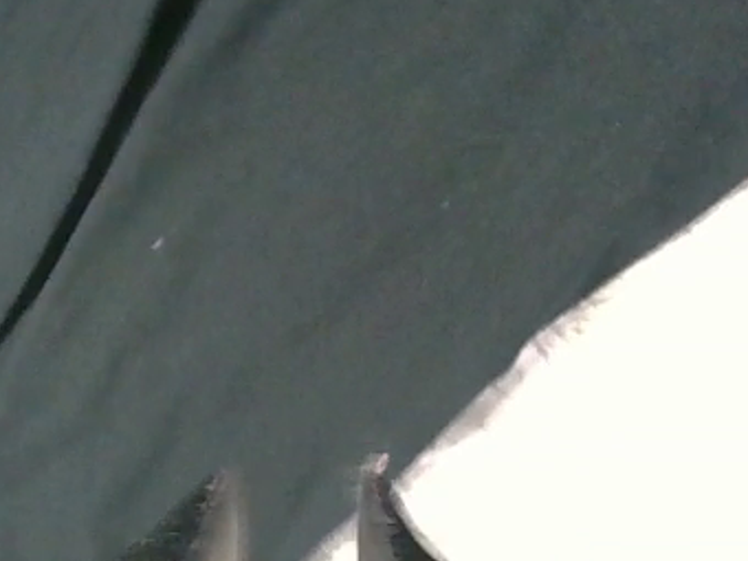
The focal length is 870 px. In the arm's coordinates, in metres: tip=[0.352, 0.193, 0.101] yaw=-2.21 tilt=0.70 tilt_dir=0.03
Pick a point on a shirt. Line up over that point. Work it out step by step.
Shirt: pixel (375, 128)
Going straight down, the gripper lands at: (467, 359)
Gap right in the image ≈ -0.025 m
Gap up in the image ≈ 0.056 m
Image right, in the arm's axes = (cos(yaw), sin(yaw)) = (cos(-2.21), sin(-2.21)) = (-0.597, -0.803)
Image up, in the arm's axes = (-sin(yaw), cos(yaw)) = (0.803, -0.597)
Move = gap right · image right + gap up · image up = -0.025 · (-0.597, -0.803) + 0.056 · (0.803, -0.597) = (0.060, -0.013) m
New position = tip + move = (0.352, 0.193) + (0.060, -0.013) = (0.412, 0.180) m
Distance to move = √(0.060² + (-0.013)²) = 0.061 m
Lined up before the move (within 0.02 m)? 0.061 ≥ 0.02, so no
